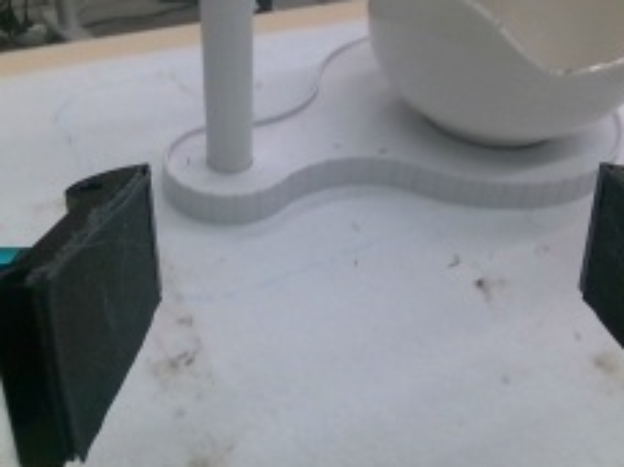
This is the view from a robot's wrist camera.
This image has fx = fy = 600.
depth reading for the bowl at pixel x=518, y=17 (cm) = 32
the spot at x=509, y=347 or the spot at x=281, y=446 in front = spot at x=281, y=446
the spot at x=399, y=12 z distance from camera (cm) = 25
the spot at x=20, y=218 or the spot at x=438, y=350 farther away = spot at x=20, y=218
camera range to the spot at x=177, y=331 (cm) = 21
